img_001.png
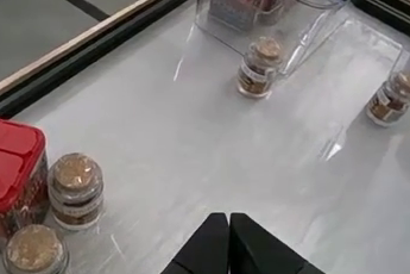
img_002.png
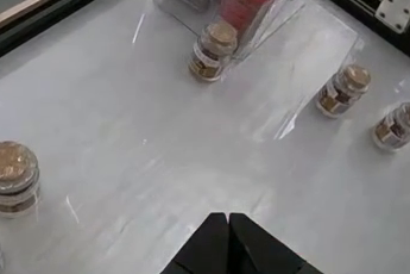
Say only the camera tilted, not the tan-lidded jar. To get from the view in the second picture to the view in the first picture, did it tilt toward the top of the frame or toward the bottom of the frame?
Toward the top of the frame.
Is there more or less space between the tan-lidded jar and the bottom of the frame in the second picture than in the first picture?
More.
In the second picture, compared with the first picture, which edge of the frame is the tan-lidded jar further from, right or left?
Left.
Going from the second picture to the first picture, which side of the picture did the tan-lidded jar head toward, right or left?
Left.
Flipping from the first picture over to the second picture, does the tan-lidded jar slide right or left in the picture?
Right.
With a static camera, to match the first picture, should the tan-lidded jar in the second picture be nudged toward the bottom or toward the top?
Toward the bottom.
